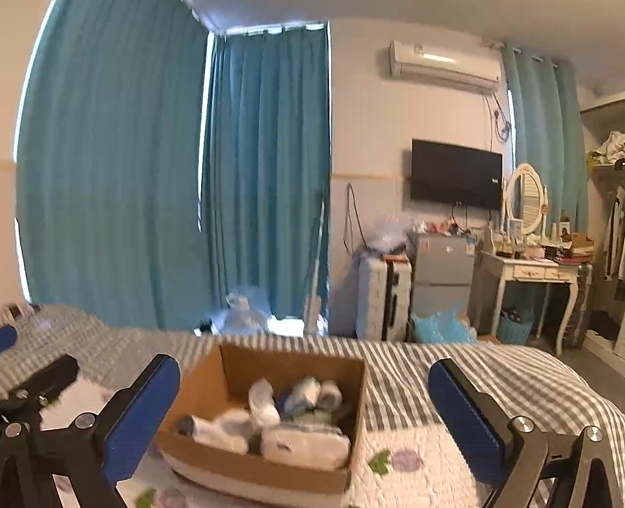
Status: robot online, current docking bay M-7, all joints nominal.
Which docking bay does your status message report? Bay M-7
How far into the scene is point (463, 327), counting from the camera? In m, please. Roughly 1.36 meters from the viewpoint.
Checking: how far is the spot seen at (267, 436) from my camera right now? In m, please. Maybe 0.24 meters.
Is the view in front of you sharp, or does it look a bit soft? It looks a bit soft, with fine details slightly blurred.
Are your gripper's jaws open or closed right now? They are open.
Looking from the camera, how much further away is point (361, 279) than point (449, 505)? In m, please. Roughly 1.67 meters.
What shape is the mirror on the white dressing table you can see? The mirror is oval.
